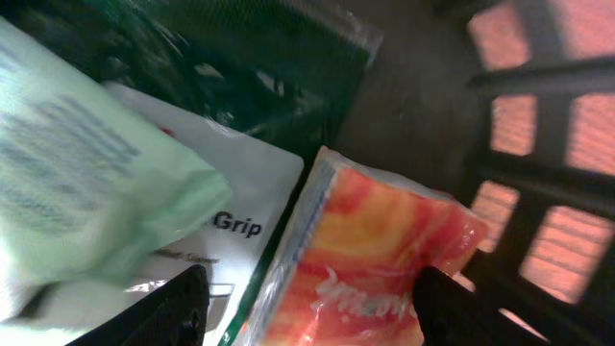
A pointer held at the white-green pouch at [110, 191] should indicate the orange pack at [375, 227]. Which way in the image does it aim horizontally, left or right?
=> right
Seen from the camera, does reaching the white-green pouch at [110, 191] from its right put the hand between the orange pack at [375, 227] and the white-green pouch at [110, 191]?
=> yes
